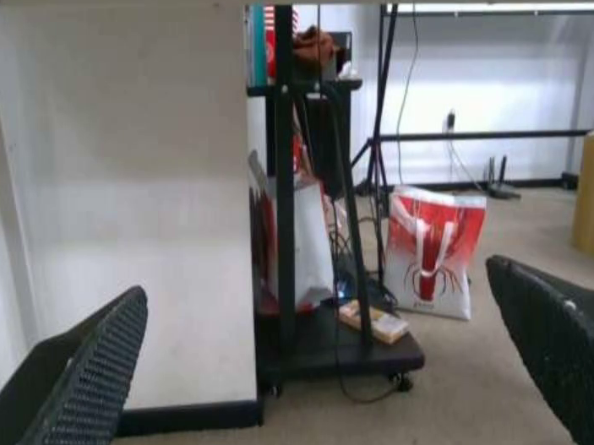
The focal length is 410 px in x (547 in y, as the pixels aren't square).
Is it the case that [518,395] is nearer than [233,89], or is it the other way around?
[233,89]

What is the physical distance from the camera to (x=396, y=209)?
139.6 cm

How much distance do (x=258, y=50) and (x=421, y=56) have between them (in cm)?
231.1

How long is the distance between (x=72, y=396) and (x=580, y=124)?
382.9 cm

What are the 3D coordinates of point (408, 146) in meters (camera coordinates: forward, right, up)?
(3.056, 0.818, 0.407)

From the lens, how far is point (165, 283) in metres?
0.85

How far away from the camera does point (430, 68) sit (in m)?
3.00

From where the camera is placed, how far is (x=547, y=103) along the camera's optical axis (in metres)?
3.14

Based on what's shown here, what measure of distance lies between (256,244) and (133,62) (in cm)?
51.7

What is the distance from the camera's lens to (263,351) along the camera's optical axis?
3.428 ft

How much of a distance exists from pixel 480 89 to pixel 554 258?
4.844 feet

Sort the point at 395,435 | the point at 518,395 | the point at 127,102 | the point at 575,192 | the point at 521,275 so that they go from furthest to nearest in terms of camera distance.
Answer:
the point at 575,192
the point at 518,395
the point at 395,435
the point at 127,102
the point at 521,275

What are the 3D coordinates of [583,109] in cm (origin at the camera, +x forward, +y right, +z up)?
(314.9, 213.2, 62.8)

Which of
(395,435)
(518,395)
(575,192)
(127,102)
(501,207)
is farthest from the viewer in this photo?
(575,192)

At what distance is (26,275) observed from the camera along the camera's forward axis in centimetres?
75.4

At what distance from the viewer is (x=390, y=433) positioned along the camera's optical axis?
912 millimetres

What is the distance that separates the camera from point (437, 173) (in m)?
3.12

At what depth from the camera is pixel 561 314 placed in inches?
3.47

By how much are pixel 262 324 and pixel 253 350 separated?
0.26m

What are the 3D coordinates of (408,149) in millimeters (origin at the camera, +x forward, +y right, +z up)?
(3064, 820, 395)

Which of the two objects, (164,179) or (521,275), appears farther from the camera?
(164,179)

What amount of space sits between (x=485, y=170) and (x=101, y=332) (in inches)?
133.64

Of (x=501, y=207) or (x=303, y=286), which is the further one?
(x=501, y=207)
